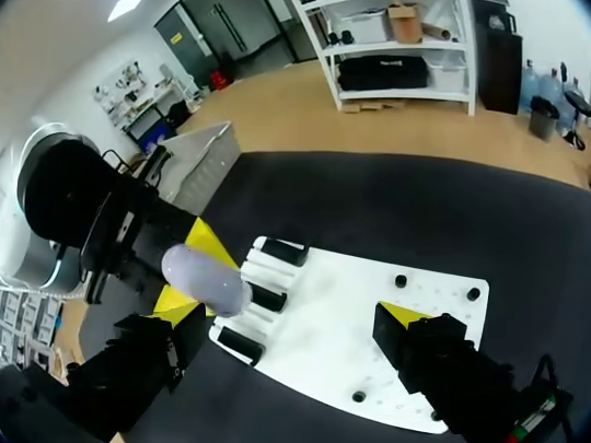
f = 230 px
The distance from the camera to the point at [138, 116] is 2886 mm.
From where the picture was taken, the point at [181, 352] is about 70 mm away.
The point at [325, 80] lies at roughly 2321 mm from the camera.
